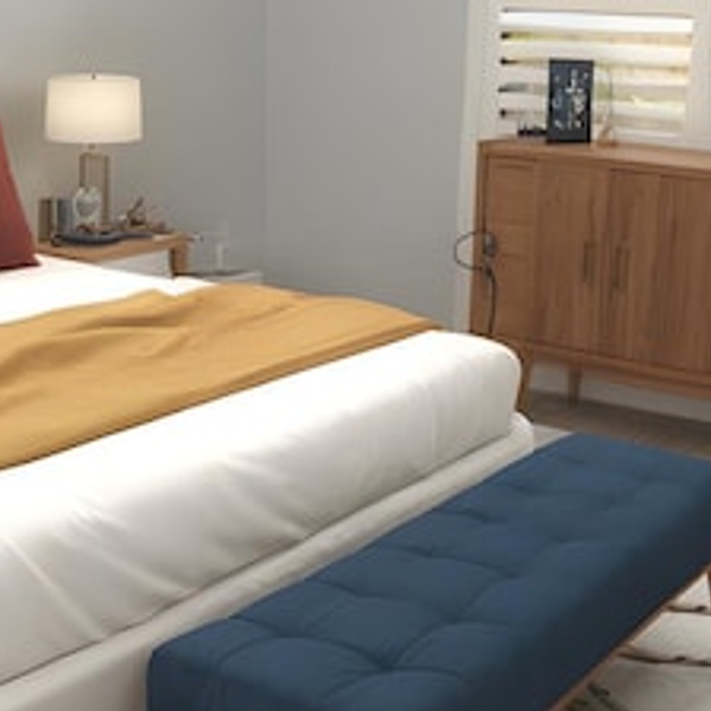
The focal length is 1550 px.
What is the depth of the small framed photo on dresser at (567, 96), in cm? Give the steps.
Opposite edges: (571, 58), (568, 143)
Real span ≈ 28.0 cm
Span in pixels = √((571 - 568)² + (143 - 58)²) = 85 px
Distance = focal length · real span / span in pixels = 1550 · 28.0 / 85 = 510.6 cm
